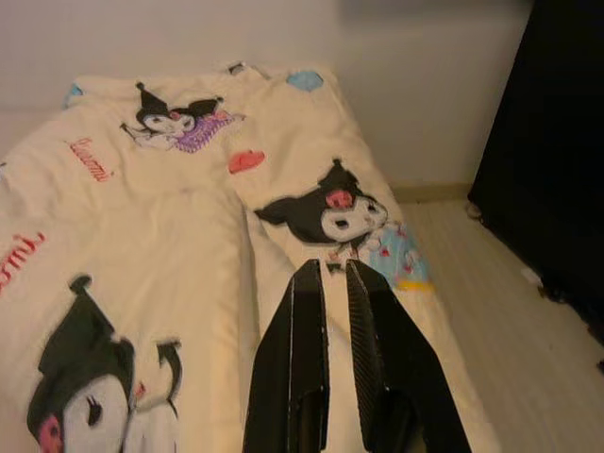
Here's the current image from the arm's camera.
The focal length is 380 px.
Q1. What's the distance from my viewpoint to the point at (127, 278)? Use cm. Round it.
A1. I'd estimate 39 cm.

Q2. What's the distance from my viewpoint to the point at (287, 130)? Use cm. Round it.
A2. I'd estimate 77 cm.

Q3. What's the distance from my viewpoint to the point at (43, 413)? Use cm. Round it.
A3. I'd estimate 32 cm.

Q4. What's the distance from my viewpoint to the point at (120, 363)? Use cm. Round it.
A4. I'd estimate 31 cm.

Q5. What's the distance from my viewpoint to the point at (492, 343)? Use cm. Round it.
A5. I'd estimate 87 cm.

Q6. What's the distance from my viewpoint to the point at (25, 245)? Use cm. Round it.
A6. I'd estimate 42 cm.

